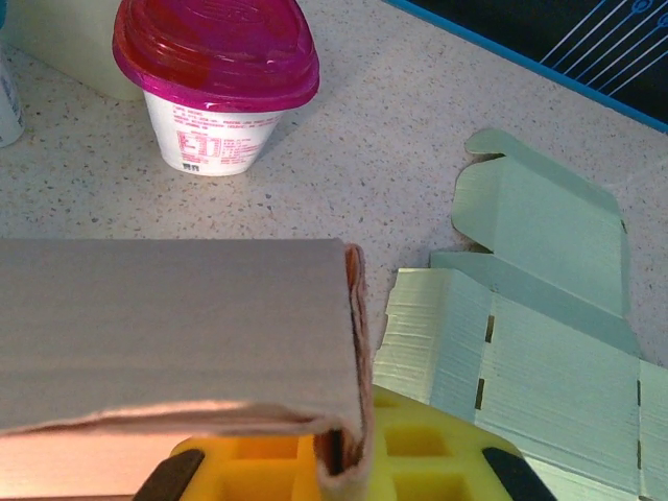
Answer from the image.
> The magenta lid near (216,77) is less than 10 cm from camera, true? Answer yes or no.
No.
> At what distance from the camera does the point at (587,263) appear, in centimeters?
36.0 cm.
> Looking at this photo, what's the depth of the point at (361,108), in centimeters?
35.1 cm.
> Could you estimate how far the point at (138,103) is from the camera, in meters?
0.280 m.
